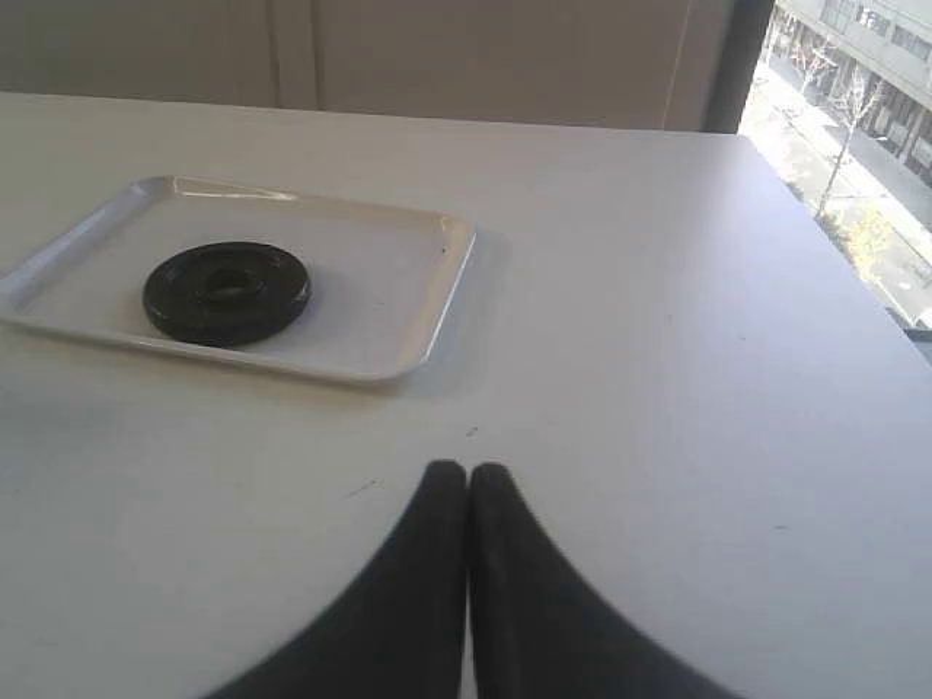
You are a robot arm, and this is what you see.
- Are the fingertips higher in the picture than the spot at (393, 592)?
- yes
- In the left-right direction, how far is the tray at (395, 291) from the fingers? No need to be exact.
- 4cm left
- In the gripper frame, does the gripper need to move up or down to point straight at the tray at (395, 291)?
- down
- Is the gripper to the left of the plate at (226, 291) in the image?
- no
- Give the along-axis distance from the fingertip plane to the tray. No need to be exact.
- 31cm
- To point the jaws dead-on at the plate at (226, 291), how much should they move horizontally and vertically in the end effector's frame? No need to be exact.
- 13cm left and 6cm down
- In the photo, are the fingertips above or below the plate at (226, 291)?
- below
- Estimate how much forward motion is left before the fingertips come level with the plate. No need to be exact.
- 29cm
